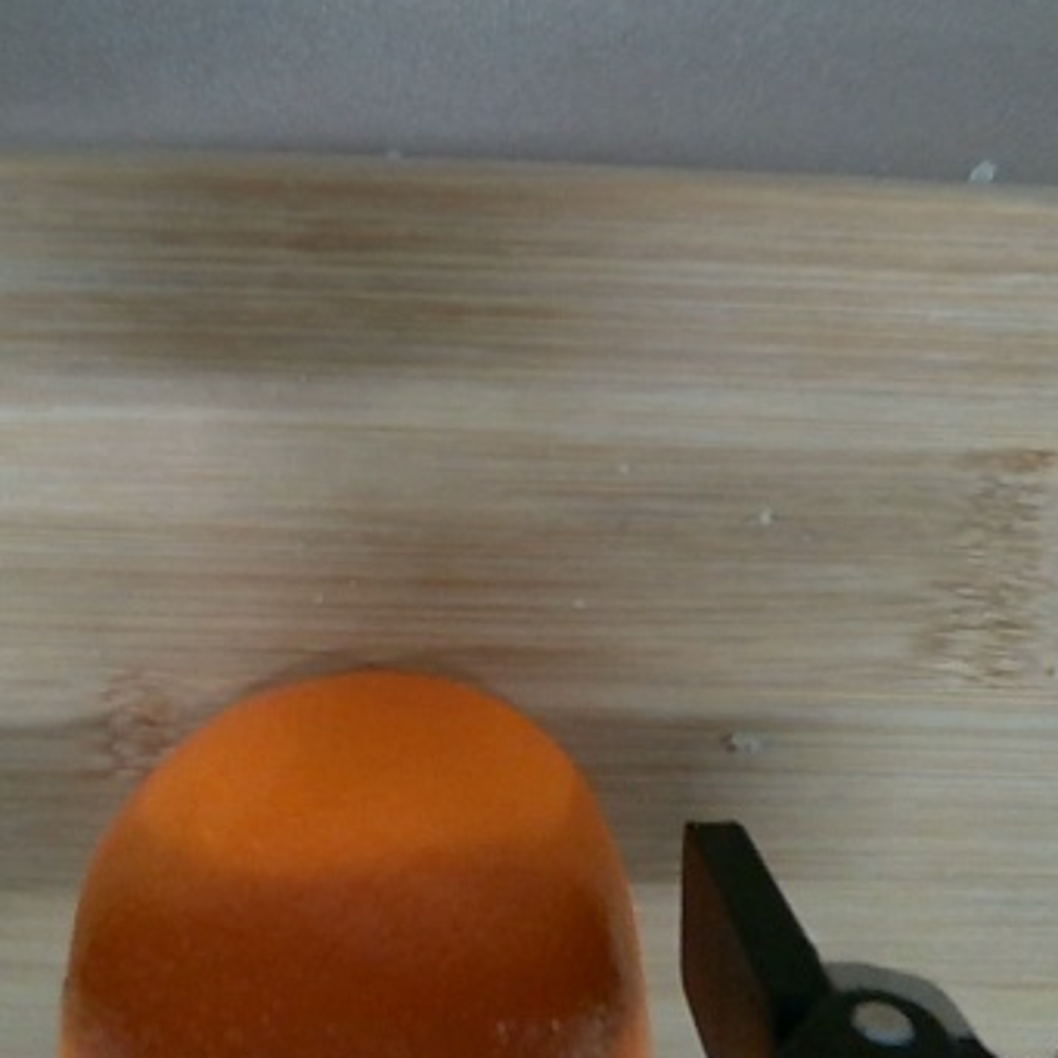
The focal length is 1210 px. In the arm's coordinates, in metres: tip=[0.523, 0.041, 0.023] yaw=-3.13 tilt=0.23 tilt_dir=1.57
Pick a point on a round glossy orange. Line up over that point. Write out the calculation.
Round glossy orange: pixel (352, 910)
Going straight down, the gripper lands at: (338, 781)
Error right in the picture ≈ 0.004 m
Error up in the picture ≈ 0.016 m (as if seen from straight overhead; perspective puts the point's pixel below the landing spot)
Picture right, in the arm's axes = (cos(yaw), sin(yaw)) = (cos(-3.13), sin(-3.13)) = (-1.000, -0.012)
Picture up, in the arm's axes = (-sin(yaw), cos(yaw)) = (0.012, -1.000)
Move = error right * picture right + error up * picture up = 0.004 * (-1.000, -0.012) + 0.016 * (0.012, -1.000) = (-0.004, -0.016) m
Target = tip + move = (0.523, 0.041) + (-0.004, -0.016) = (0.519, 0.025) m
Distance to move = sqrt((-0.004)^2 + (-0.016)^2) = 0.016 m
Lined up before moving (within 0.02 m)? 0.016 < 0.02, so yes
